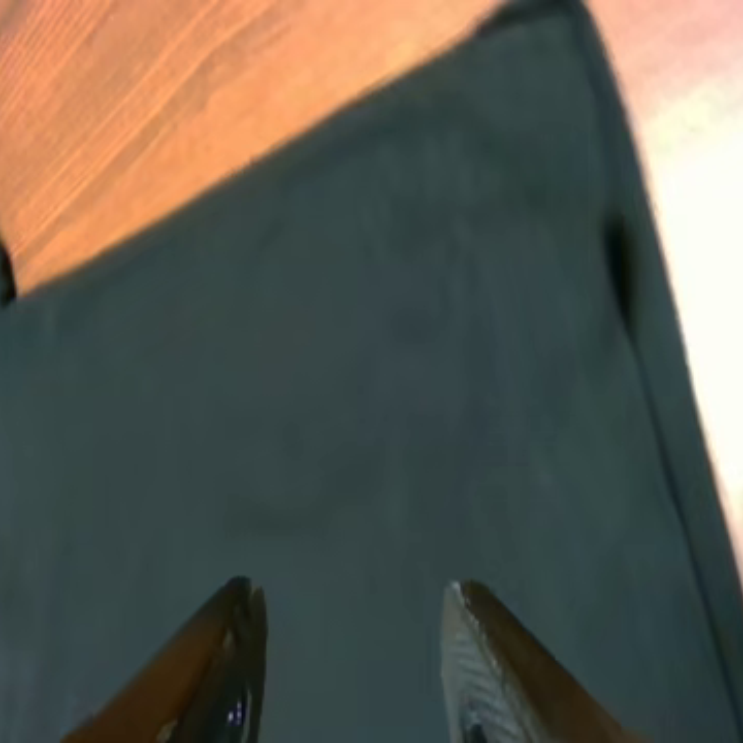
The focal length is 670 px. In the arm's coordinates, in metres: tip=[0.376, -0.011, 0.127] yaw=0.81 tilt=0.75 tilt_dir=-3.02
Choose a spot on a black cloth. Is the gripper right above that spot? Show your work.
Black cloth: pixel (341, 399)
Spot straight below the gripper: (614, 489)
Error right in the image: about -0.108 m
Error up in the image: about 0.026 m
Image right, in the arm's axes = (cos(yaw), sin(yaw)) = (cos(0.81), sin(0.81)) = (0.689, 0.724)
Image up, in the arm's axes = (-sin(yaw), cos(yaw)) = (-0.724, 0.689)
Move = error right * image right + error up * image up = -0.108 * (0.689, 0.724) + 0.026 * (-0.724, 0.689) = (-0.093, -0.060) m
Target = tip + move = (0.376, -0.011) + (-0.093, -0.060) = (0.283, -0.071) m
Length of the move = sqrt((-0.093)^2 + (-0.060)^2) = 0.111 m
Lined up (within 0.02 m)? 0.111 >= 0.02, so no
